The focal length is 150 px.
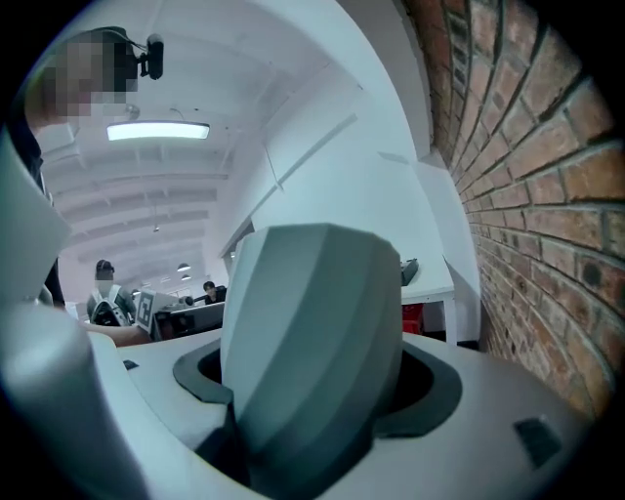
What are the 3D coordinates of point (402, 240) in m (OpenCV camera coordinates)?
(0.702, -0.079, 1.051)

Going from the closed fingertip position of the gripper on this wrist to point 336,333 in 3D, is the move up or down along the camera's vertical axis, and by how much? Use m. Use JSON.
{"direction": "up", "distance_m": 0.019}

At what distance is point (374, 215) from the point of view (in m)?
1.15

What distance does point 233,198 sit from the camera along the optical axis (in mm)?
2687

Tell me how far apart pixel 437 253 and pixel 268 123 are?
240.9 centimetres

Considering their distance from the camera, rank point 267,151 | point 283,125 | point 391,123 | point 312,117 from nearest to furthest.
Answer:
point 391,123 < point 312,117 < point 283,125 < point 267,151

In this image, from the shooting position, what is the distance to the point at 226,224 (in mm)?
3307

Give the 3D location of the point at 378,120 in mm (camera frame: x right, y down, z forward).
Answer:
(461, -923, 790)

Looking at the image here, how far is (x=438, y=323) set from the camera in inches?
35.84

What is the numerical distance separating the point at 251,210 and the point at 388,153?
2.15 meters

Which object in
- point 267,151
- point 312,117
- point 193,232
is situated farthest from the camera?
point 193,232

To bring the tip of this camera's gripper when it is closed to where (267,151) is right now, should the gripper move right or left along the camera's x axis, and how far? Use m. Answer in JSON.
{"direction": "left", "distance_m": 0.622}

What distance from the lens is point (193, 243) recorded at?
4.56 metres

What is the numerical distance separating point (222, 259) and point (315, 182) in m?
4.64

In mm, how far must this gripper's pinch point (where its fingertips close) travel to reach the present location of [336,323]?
58

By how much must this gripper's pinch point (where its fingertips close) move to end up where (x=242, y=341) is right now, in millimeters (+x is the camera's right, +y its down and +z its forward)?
(-25, -12, -50)

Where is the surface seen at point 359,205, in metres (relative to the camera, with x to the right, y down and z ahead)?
(0.402, -0.391, 1.211)

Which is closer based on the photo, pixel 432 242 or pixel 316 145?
pixel 432 242

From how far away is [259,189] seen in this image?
204.9cm

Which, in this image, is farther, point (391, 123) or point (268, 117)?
point (268, 117)

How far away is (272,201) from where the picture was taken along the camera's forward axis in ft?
6.49

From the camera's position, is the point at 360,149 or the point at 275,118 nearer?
the point at 360,149

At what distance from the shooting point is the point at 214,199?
3329mm

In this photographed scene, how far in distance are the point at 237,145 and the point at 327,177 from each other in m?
2.02

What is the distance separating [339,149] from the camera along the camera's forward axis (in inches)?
46.36

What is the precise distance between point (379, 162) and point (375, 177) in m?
0.12

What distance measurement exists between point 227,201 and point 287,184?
2.08m
